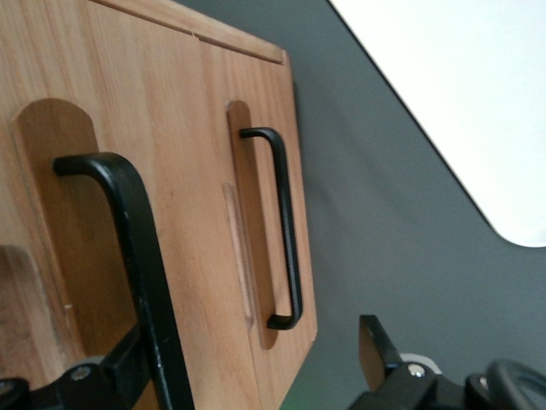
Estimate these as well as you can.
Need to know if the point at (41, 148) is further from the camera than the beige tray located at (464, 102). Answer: no
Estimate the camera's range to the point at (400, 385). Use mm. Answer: approx. 88 mm
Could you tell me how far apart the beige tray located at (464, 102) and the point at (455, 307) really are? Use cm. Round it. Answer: approx. 21 cm
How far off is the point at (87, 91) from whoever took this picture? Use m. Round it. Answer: approx. 0.14 m
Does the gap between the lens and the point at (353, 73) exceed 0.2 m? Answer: yes
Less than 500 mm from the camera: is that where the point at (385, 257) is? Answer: yes
